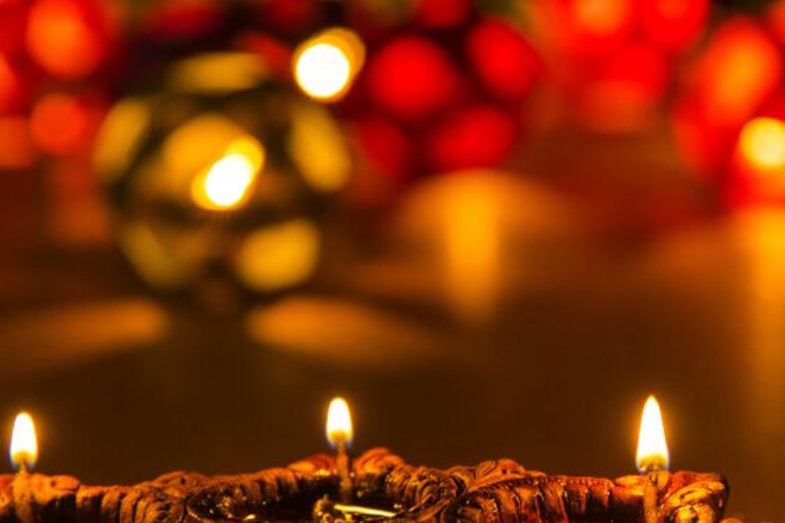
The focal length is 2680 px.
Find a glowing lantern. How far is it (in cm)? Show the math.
Position in the image: (222, 179)
Opposite edges: (166, 70), (278, 290)
Apparent span = √((278 - 166)² + (290 - 70)²) = 247 px
Real span ≈ 9.2 cm
Depth = focal length × real span / apparent span = 2680 × 9.2 / 247 = 99.8 cm
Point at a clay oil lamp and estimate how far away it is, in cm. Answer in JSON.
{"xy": [593, 508], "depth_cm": 66.5}
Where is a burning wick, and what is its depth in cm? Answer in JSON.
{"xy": [651, 459], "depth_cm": 66.9}
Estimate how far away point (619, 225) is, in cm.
118.2
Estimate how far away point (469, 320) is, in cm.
102.2
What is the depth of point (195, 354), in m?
0.979
